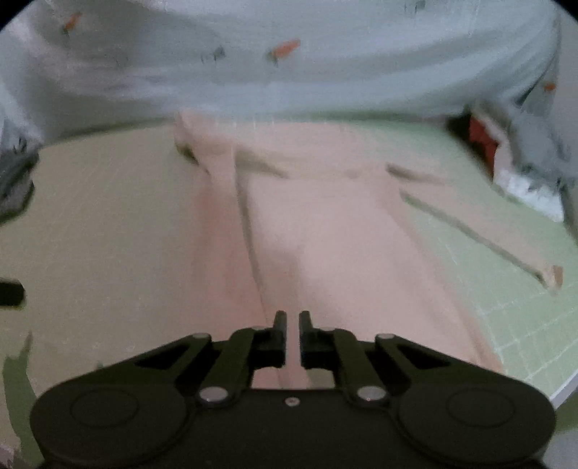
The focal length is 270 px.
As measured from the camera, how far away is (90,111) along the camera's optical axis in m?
0.391

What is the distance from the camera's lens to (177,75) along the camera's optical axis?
381 millimetres

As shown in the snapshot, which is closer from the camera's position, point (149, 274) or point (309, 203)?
point (149, 274)

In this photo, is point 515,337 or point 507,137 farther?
point 507,137

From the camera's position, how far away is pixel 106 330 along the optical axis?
0.587 feet

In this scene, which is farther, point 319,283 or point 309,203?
point 309,203

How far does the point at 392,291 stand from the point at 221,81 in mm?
449

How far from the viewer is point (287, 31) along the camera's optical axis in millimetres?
337

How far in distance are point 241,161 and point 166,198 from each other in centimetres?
11.6

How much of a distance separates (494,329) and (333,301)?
0.177 metres

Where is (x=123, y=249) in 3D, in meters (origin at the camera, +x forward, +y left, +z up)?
(0.239, 0.175, 0.003)

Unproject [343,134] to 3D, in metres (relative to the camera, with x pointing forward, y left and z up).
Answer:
(0.459, -0.093, 0.220)

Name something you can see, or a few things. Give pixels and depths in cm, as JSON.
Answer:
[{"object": "pink garment", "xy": [325, 224], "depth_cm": 28.1}]

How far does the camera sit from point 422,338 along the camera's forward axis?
200 millimetres

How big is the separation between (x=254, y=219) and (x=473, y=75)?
1.944 feet

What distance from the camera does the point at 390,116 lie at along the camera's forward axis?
0.548 metres

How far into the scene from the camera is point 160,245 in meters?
0.246

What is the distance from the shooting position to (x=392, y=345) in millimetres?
80
